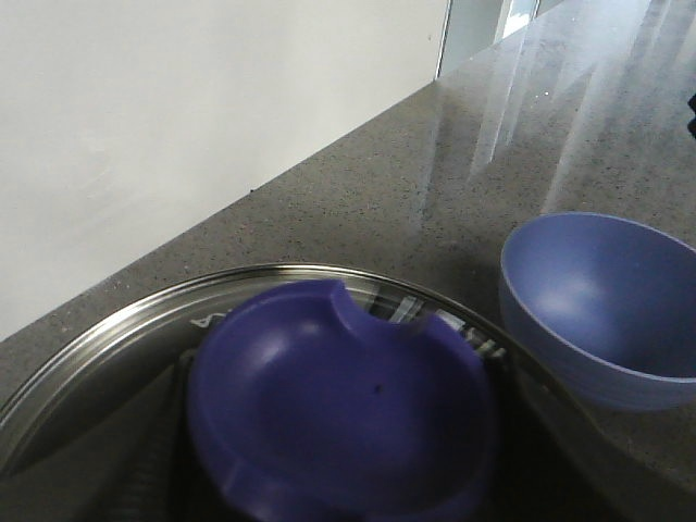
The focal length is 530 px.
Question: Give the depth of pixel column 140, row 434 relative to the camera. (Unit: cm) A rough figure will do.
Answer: 8 cm.

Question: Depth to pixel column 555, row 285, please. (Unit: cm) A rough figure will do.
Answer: 39 cm.

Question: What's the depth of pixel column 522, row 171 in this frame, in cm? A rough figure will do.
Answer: 56 cm.

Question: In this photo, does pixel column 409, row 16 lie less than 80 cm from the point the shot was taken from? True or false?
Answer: True.

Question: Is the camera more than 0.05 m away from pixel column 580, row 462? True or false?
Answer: True.

